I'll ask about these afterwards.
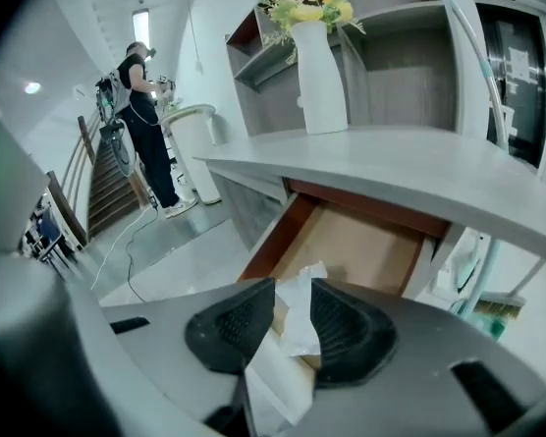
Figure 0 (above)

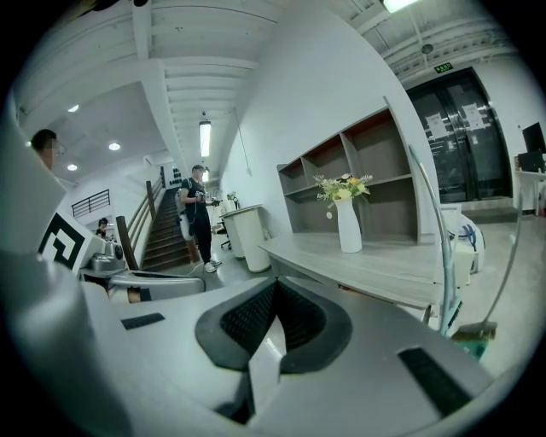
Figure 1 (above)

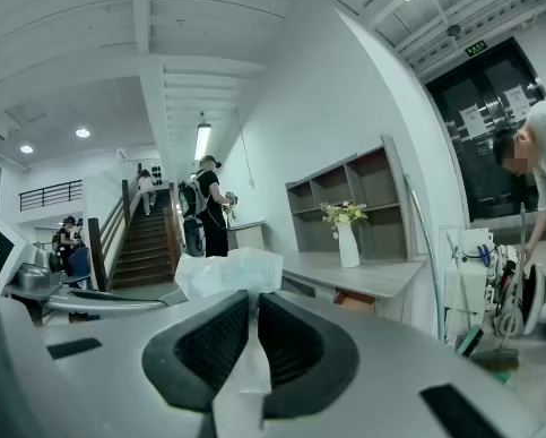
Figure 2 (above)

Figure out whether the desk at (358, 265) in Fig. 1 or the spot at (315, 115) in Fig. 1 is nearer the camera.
The desk at (358, 265) in Fig. 1.
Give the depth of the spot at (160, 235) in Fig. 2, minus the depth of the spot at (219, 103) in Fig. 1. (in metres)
1.851m.
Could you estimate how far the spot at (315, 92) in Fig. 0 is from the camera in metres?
Approx. 0.227m.
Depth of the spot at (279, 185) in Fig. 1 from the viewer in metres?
Approx. 1.323m.
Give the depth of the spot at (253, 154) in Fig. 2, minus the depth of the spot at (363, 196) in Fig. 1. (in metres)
1.604m.
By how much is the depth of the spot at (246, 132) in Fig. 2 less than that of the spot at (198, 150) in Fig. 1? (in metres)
0.692m.
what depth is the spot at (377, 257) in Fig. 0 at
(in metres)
Approx. 0.164m.
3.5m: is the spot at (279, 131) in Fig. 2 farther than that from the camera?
Nope.
